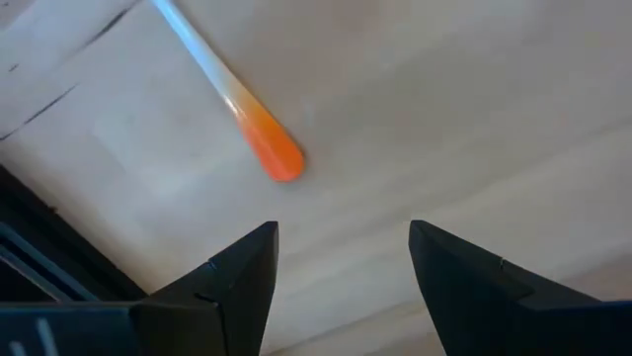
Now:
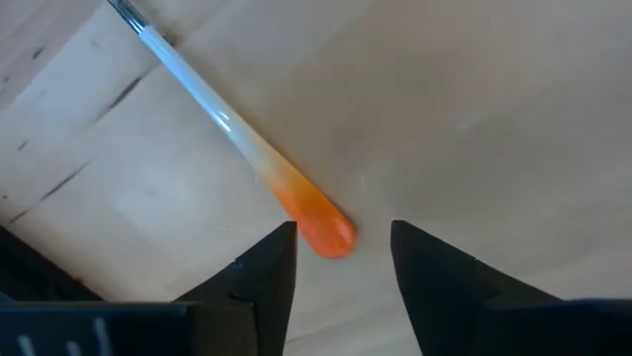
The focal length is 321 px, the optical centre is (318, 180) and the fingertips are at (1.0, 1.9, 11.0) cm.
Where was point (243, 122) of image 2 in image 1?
[213, 54]
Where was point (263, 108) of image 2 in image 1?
[230, 43]
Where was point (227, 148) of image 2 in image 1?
[199, 78]
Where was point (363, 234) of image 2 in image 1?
[311, 160]
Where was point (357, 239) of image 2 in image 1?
[306, 164]
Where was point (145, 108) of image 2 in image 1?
[129, 39]
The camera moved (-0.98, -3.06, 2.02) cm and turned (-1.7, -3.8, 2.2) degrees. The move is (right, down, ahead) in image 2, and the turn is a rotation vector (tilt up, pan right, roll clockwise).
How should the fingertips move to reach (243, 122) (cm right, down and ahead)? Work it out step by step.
Match in image 1: (213, 54)
Lens distortion: small
With the camera's turn undone = (213, 54) rotated by (1.7, 3.8, -2.2) degrees = (230, 49)
Parallax in y = 49 - 122 = -73 px
Pixels from centre = 49 - 180 = -131 px
Depth = (focal length * move down - pixels from centre * move ahead) / parallax = (321 * (-3.06) - (-131) * 2.02) / (-73) = (-982.26 - (-264.62)) / (-73) = -717.64 / (-73) = 9.8 cm
Right of the camera = (x - centre x) * depth / focal length = (243 - 318) * 9.8 / 321 = -2.3 cm
Down from the camera = (y - centre y) * depth / focal length = (122 - 180) * 9.8 / 321 = -1.8 cm
From the fingertips = (right, down, depth) - fingertips = (-2.3, -1.8, 9.8) - (1.0, 1.9, 11.0) = (-3.3, -3.7, -1.2) cm
Is that point where the fingertips would close? no
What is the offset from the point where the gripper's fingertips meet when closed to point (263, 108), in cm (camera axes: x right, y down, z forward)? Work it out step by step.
Match in image 1: (230, 43)
Lens distortion: small
With the camera's turn undone = (230, 43) rotated by (1.7, 3.8, -2.2) degrees = (246, 37)
Parallax in y = 37 - 108 = -71 px
Pixels from centre = 37 - 180 = -143 px
Depth = (focal length * move down - pixels from centre * move ahead) / parallax = (321 * (-3.06) - (-143) * 2.02) / (-71) = (-982.26 - (-288.86)) / (-71) = -693.4 / (-71) = 9.8 cm
Right of the camera = (x - centre x) * depth / focal length = (263 - 318) * 9.8 / 321 = -1.7 cm
Down from the camera = (y - centre y) * depth / focal length = (108 - 180) * 9.8 / 321 = -2.2 cm
From the fingertips = (right, down, depth) - fingertips = (-1.7, -2.2, 9.8) - (1.0, 1.9, 11.0) = (-2.7, -4.1, -1.2) cm
Is that point where the fingertips would close? no
